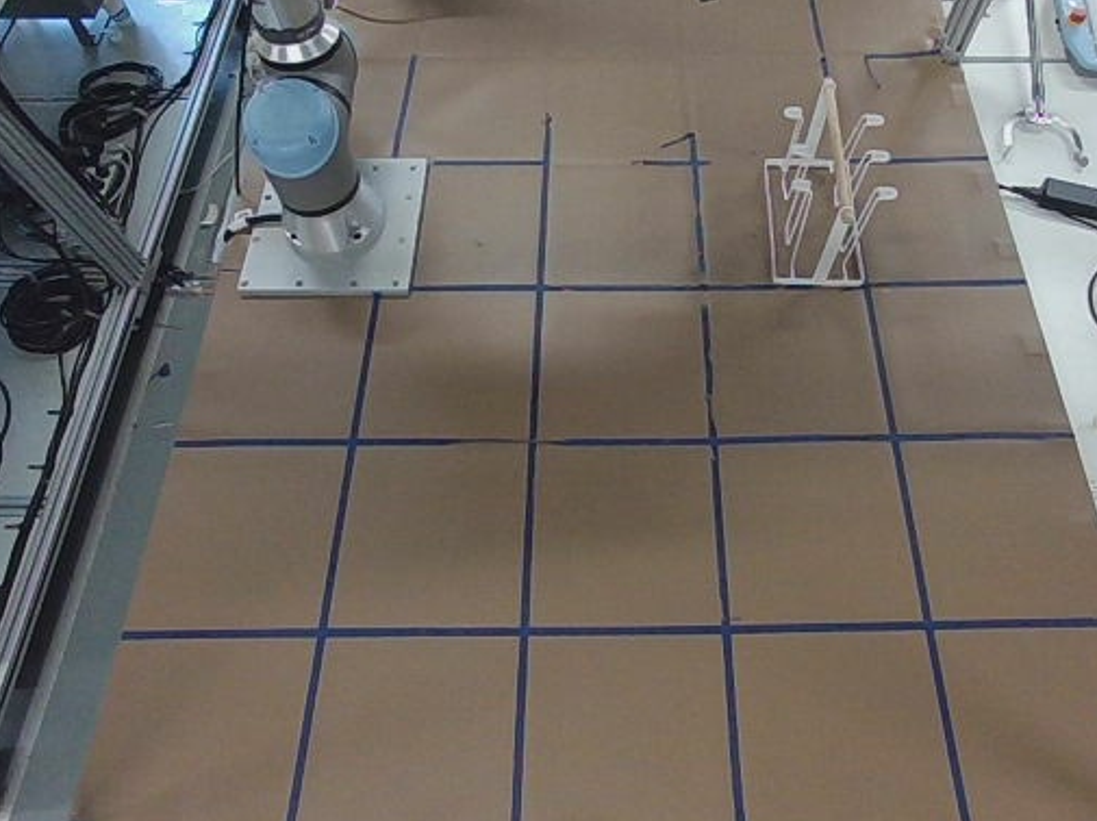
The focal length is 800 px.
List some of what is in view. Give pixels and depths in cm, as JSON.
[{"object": "metal grabber tool", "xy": [1039, 114], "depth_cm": 143.2}, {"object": "black power adapter", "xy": [1058, 192], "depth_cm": 133.1}, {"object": "white wire cup rack", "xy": [822, 203], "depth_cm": 123.7}]
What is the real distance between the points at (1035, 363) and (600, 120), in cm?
76.1
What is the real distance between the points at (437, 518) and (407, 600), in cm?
10.3
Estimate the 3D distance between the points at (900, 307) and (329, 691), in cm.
89.4
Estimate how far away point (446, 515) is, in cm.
101.4
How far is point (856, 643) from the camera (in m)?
0.933
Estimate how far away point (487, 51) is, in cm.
143.2
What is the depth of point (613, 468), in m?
1.042
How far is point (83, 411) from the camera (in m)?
1.795
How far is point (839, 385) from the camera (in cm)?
109.7
